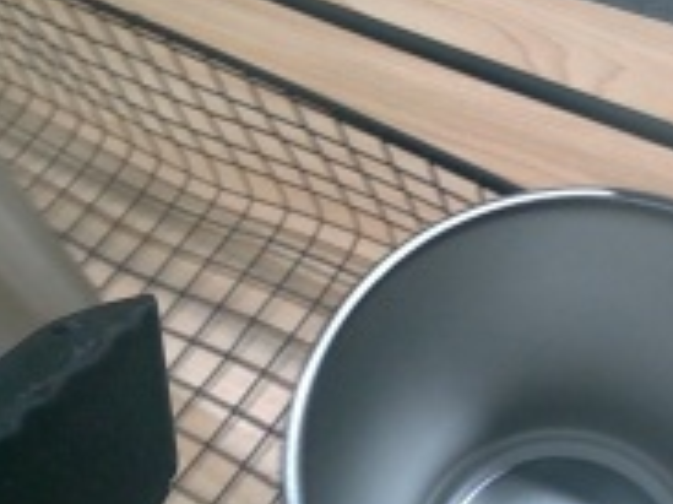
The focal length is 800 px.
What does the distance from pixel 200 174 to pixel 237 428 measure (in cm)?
9.8

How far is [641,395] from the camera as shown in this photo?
126 mm

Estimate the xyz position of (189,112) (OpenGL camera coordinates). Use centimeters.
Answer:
(-5.2, 5.1, -30.9)

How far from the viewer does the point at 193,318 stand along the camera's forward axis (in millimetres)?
255

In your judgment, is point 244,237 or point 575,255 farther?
point 244,237

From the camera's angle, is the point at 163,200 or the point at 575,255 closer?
the point at 575,255

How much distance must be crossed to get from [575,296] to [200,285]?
15.9 centimetres

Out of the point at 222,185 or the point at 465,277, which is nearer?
the point at 465,277

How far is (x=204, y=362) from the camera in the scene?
244mm

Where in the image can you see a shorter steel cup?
[601, 465]

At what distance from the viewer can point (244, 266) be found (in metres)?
0.262

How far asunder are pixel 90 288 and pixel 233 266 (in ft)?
0.144

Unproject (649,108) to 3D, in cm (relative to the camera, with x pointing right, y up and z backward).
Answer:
(11.1, 5.1, -27.1)

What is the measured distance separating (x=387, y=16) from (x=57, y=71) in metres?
0.129

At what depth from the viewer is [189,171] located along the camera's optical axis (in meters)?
0.291

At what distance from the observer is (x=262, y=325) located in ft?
0.814

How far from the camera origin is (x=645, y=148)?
26.1cm

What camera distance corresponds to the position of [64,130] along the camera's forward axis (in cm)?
31.5
